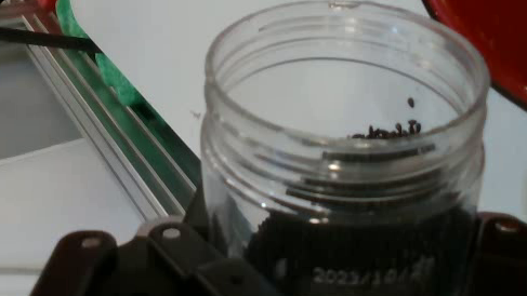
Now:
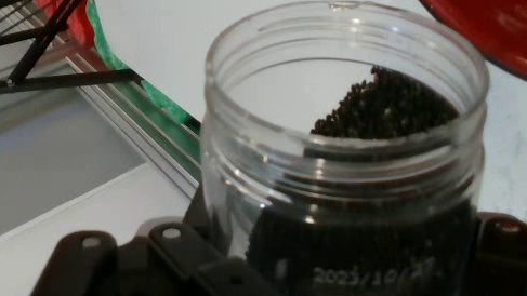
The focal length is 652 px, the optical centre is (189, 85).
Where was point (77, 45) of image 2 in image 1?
[36, 6]
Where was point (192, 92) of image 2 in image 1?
[149, 73]
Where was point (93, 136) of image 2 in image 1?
[34, 101]
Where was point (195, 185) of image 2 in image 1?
[130, 170]
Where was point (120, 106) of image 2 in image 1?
[69, 76]
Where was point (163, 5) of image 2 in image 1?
out of view
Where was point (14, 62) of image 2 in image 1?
out of view
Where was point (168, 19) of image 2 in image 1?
out of view
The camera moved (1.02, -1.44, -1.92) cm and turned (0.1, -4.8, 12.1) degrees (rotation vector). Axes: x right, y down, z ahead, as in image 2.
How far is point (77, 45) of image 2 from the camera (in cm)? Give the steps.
Match in image 1: (36, 6)
Lens distortion: small
With the camera's turn undone = (36, 6) rotated by (-0.1, 4.8, -12.1) degrees = (80, 36)
Parallax in y = 36 - 45 = -9 px, too small to triangulate
Estimated depth ≈ 112.6 cm
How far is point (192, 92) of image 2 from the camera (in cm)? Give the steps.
Match in image 1: (149, 73)
Lens distortion: small
With the camera's turn undone = (149, 73) rotated by (-0.1, 4.8, -12.1) degrees = (202, 77)
Parallax in y = 77 - 92 = -15 px
Pixels from centre = 77 - 85 = -8 px
Depth = (focal length * move down - pixels from centre * move ahead) / parallax = (652 * (-1.44) - (-8) * (-1.92)) / (-15) = (-938.88 - 15.36) / (-15) = -954.24 / (-15) = 63.6 cm
